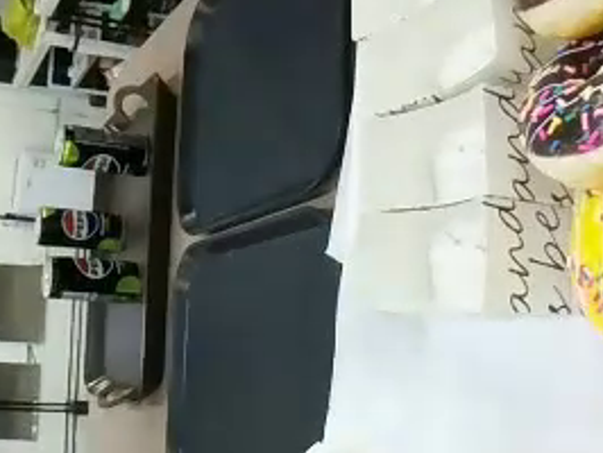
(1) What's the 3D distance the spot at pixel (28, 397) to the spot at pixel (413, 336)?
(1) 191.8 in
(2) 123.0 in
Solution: (2) 123.0 in
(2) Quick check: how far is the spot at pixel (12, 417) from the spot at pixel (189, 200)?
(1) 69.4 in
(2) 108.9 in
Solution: (2) 108.9 in
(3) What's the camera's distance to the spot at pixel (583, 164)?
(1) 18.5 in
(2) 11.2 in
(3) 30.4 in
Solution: (2) 11.2 in
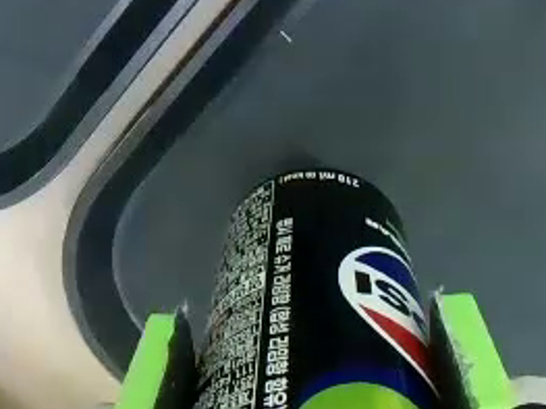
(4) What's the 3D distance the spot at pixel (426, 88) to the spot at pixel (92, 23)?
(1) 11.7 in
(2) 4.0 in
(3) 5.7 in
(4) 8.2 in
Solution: (2) 4.0 in
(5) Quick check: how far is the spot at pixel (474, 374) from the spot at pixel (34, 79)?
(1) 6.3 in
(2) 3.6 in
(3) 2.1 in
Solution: (1) 6.3 in
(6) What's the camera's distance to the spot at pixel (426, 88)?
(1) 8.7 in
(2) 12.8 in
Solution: (1) 8.7 in
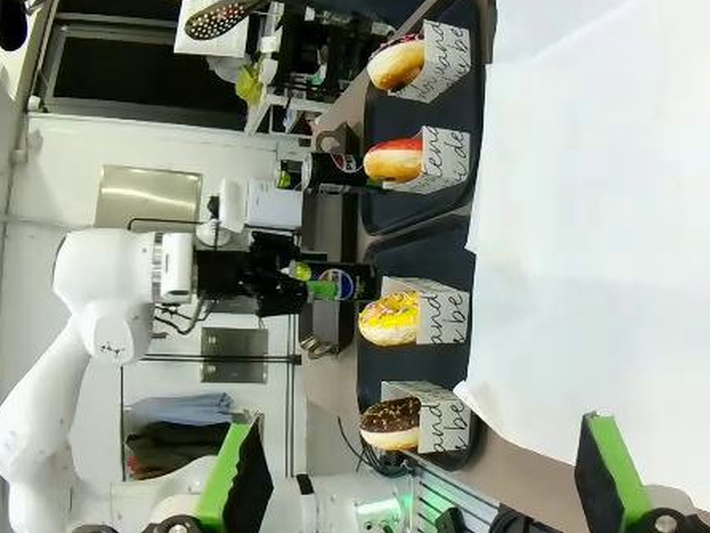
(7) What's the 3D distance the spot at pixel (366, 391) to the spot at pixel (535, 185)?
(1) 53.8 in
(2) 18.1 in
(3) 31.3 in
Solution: (2) 18.1 in
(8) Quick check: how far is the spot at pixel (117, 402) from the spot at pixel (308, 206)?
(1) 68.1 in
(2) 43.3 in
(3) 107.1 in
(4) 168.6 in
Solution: (3) 107.1 in
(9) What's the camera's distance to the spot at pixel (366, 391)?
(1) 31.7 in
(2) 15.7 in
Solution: (1) 31.7 in
